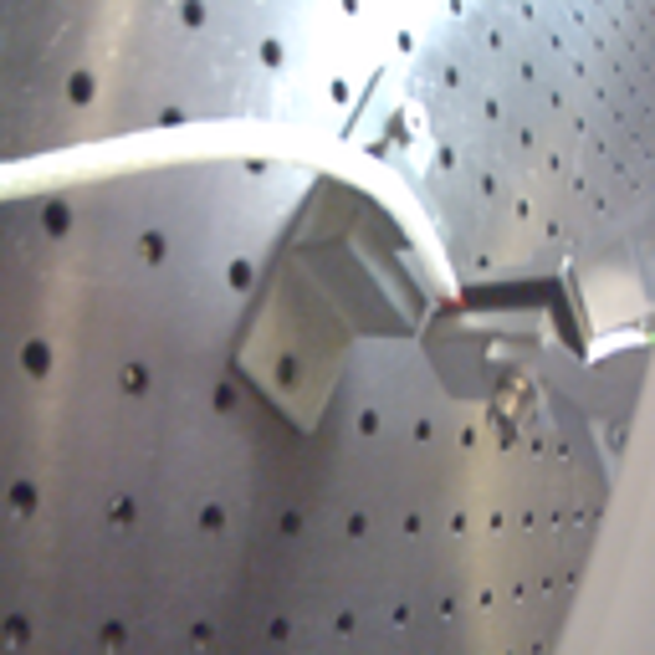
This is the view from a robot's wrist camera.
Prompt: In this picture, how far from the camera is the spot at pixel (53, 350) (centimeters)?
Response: The depth is 11.2cm.

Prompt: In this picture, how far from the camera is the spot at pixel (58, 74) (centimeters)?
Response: The depth is 11.1cm.

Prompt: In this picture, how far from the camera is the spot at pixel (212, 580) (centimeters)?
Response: The depth is 13.7cm.

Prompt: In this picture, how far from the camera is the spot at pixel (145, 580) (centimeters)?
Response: The depth is 12.6cm.

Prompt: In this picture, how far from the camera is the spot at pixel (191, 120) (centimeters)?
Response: The depth is 13.2cm.

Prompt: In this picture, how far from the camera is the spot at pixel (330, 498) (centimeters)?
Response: The depth is 16.0cm.

